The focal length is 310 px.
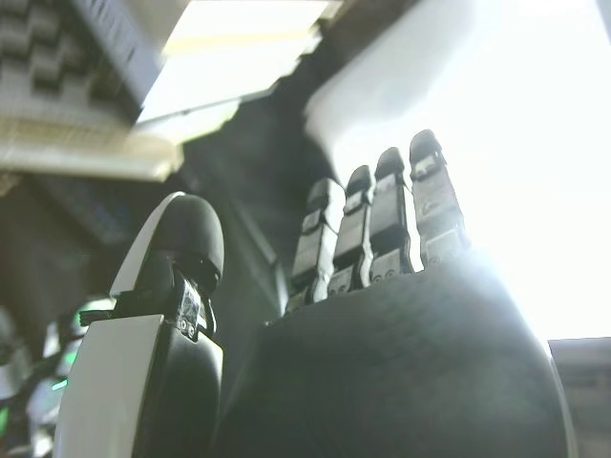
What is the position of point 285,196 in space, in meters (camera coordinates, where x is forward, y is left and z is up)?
(1.095, 0.143, 0.166)

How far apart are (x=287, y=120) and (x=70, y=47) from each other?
94.1 centimetres

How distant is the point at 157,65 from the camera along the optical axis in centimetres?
17.5

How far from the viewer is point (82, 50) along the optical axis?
0.664 feet

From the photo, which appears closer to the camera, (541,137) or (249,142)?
(541,137)

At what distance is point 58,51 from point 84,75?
1.9 cm

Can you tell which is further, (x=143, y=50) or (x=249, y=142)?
(x=249, y=142)

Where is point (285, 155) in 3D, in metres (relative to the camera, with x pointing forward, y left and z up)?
(1.097, 0.143, 0.310)

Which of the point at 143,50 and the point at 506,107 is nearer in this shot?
the point at 143,50

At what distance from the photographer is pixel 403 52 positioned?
670 millimetres

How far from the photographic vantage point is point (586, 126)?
0.592 metres

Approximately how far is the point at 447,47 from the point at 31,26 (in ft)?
2.149

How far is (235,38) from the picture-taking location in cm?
21.7

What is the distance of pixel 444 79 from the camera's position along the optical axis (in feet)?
2.179

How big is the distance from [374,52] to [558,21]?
344mm

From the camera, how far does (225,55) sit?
8.31 inches

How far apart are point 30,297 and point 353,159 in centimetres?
99.0

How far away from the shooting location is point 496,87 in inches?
24.57

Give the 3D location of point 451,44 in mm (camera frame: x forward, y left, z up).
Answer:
(611, -243, 390)

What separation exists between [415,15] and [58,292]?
44.93 inches

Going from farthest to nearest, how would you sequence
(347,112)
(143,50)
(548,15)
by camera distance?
(347,112)
(548,15)
(143,50)

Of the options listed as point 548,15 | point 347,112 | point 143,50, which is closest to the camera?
point 143,50

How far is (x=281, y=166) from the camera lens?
3.612 feet
